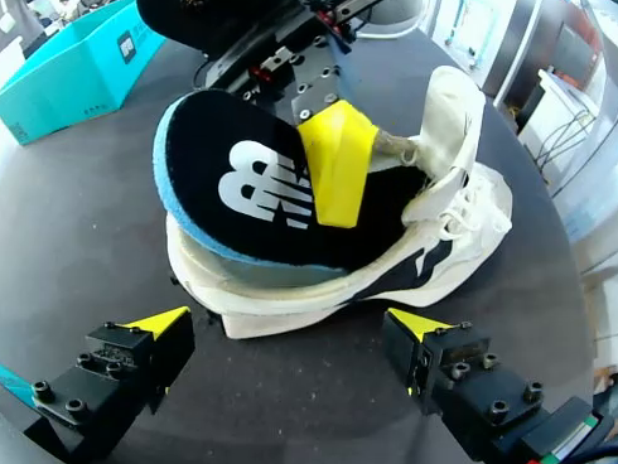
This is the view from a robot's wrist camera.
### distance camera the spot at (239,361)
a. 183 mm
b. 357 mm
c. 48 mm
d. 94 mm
a

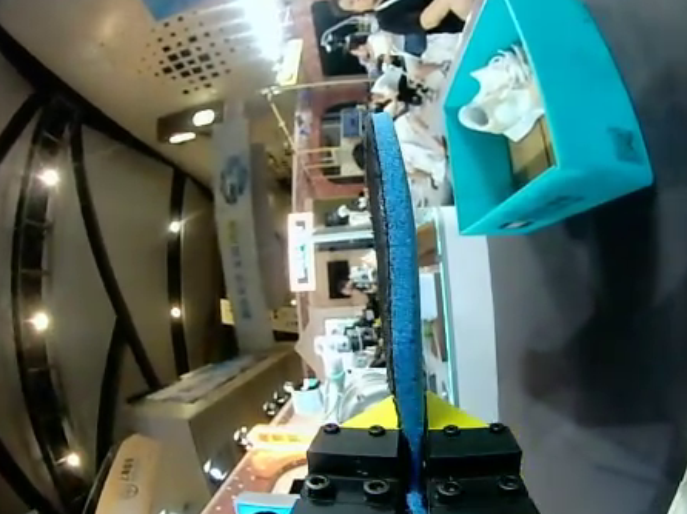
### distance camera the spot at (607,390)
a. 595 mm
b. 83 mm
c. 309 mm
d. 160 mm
c

